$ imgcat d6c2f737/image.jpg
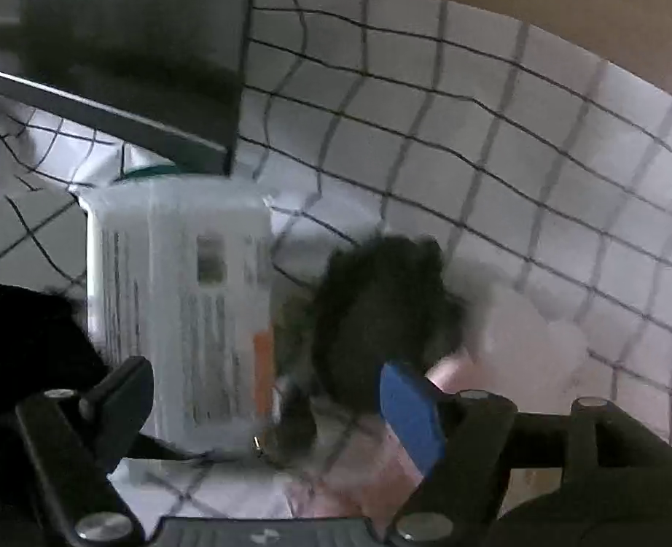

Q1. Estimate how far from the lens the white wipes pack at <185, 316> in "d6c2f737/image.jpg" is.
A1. 22.1 cm

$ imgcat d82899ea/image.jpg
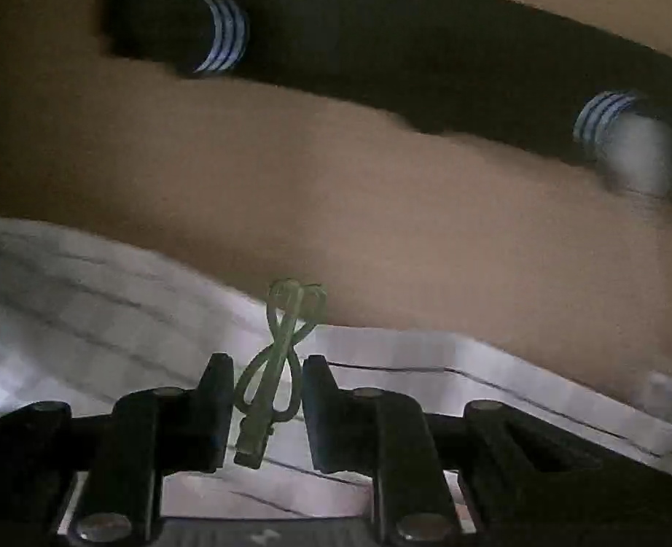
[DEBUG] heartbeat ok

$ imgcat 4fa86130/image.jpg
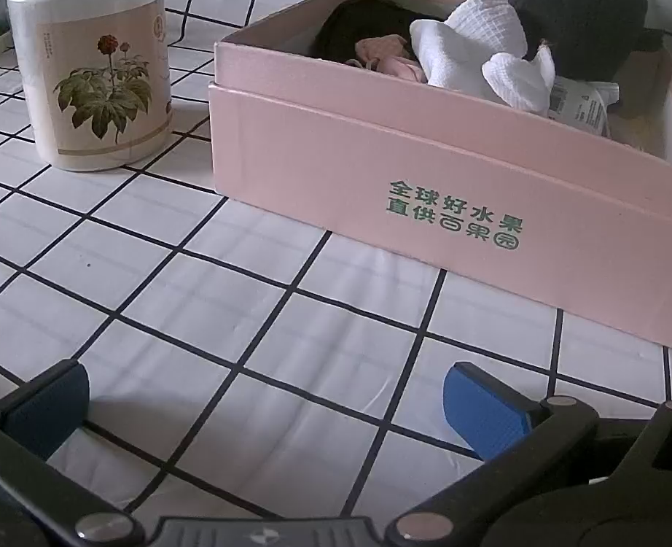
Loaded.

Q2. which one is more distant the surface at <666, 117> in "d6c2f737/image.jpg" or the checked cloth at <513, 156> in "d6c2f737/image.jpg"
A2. The checked cloth at <513, 156> in "d6c2f737/image.jpg"

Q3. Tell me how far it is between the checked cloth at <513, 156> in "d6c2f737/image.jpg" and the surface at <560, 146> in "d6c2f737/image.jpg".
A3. 3.3 cm

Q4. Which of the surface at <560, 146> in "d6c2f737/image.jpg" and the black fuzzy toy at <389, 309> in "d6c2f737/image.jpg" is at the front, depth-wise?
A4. The black fuzzy toy at <389, 309> in "d6c2f737/image.jpg"

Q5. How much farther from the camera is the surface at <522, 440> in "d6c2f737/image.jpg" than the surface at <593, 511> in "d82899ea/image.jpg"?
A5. 2.6 cm

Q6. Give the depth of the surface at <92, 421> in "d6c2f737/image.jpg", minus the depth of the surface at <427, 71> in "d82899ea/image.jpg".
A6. -23.4 cm

